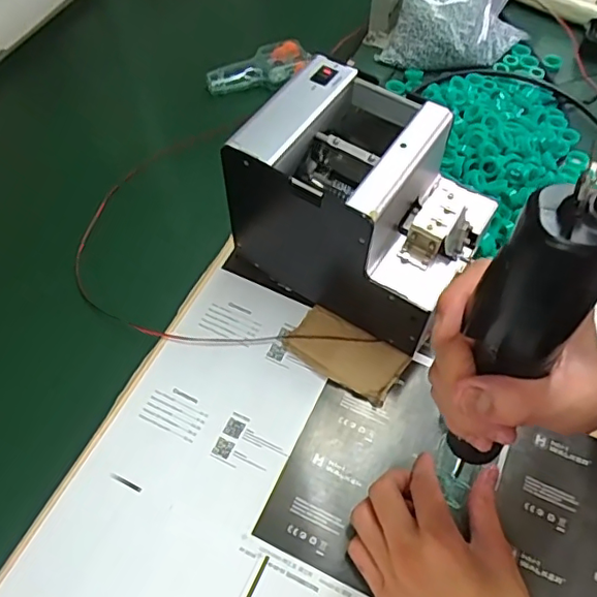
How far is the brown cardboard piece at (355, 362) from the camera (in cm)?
48.8
